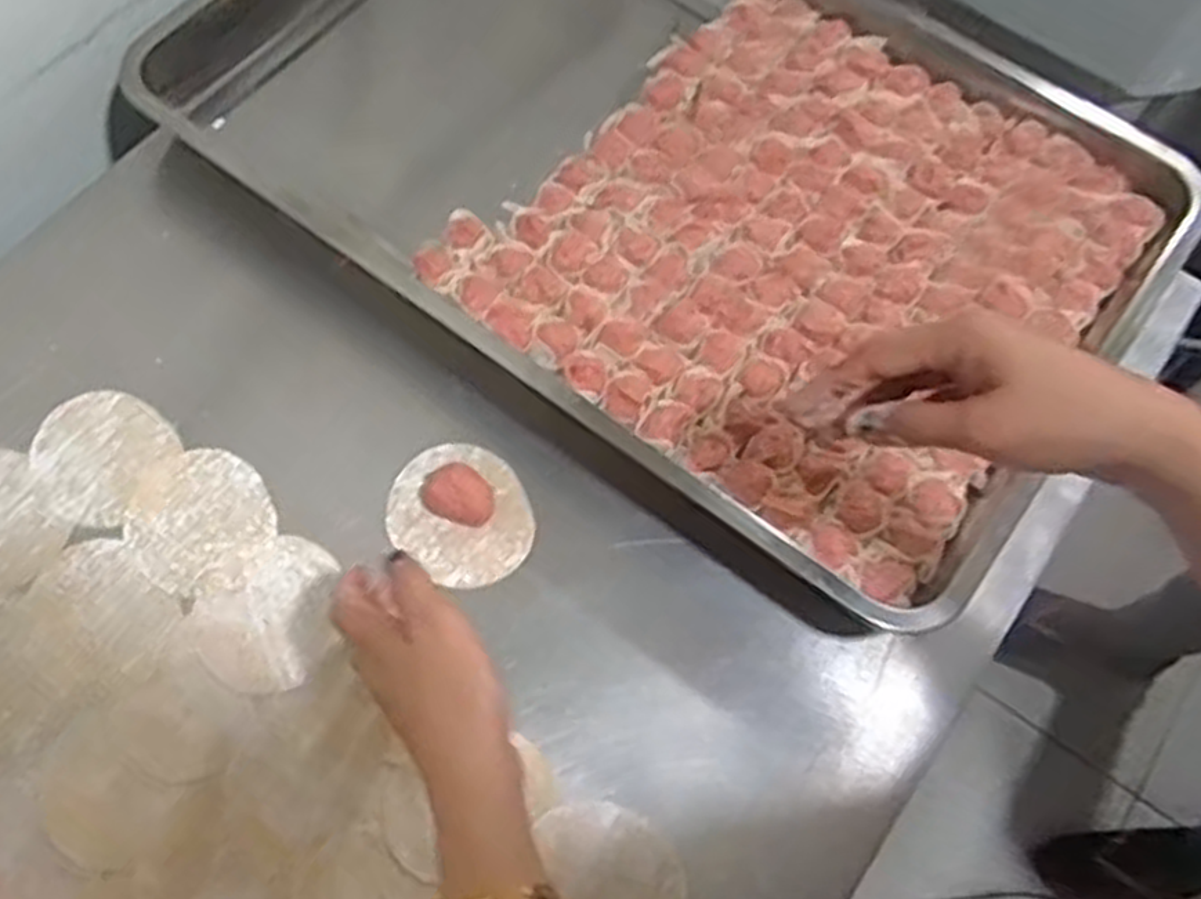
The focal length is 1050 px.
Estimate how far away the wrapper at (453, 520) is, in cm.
59.1
